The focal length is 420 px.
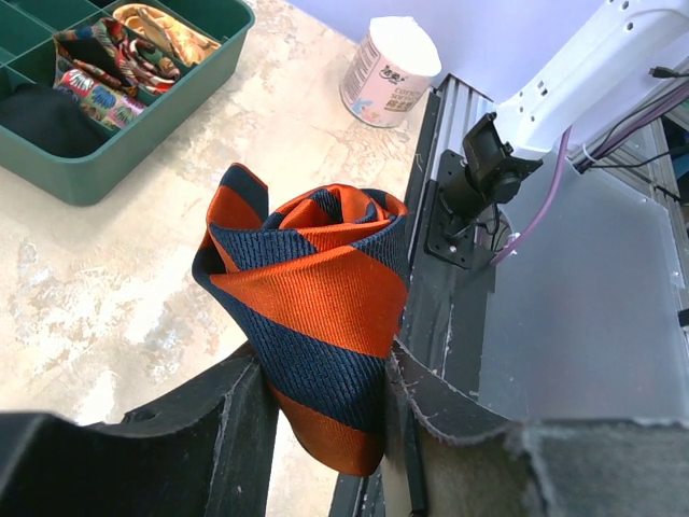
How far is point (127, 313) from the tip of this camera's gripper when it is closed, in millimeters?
297

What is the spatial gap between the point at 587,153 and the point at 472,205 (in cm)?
38.8

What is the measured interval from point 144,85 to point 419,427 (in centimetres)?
45.6

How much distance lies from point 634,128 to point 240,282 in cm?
83.6

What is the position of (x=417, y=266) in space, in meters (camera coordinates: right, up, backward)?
(0.083, -0.006, -0.531)

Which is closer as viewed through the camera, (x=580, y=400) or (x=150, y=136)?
(x=150, y=136)

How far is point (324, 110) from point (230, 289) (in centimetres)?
54.2

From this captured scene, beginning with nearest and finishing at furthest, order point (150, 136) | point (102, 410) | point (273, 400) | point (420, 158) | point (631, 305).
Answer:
1. point (273, 400)
2. point (102, 410)
3. point (150, 136)
4. point (420, 158)
5. point (631, 305)

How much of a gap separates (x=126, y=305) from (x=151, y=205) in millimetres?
109

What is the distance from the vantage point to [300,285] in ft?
0.31

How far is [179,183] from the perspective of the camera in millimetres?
450

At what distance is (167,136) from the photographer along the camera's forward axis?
465 mm

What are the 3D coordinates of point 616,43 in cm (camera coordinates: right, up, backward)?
(22.9, 18.9, -35.9)

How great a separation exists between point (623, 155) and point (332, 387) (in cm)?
104.8

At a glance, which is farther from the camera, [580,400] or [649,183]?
[649,183]

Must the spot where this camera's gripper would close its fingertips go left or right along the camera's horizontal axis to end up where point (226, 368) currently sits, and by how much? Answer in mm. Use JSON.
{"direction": "left", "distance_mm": 21}

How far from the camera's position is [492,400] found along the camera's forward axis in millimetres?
486

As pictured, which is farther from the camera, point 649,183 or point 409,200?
point 649,183

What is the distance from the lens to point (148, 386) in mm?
356

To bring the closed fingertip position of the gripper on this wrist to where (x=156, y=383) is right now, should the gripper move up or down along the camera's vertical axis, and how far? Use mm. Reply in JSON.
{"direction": "down", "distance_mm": 81}

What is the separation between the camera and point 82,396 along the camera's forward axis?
1.094ft

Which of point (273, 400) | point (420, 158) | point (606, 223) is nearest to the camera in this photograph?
point (273, 400)

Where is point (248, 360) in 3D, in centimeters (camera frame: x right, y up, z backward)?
(-2.6, -2.4, -10.4)

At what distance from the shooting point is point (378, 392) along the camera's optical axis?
10.9 centimetres

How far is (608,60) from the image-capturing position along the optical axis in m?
0.37

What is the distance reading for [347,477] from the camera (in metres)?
0.39

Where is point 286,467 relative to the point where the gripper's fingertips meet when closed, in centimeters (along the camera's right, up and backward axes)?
(-5.0, -16.0, -22.5)
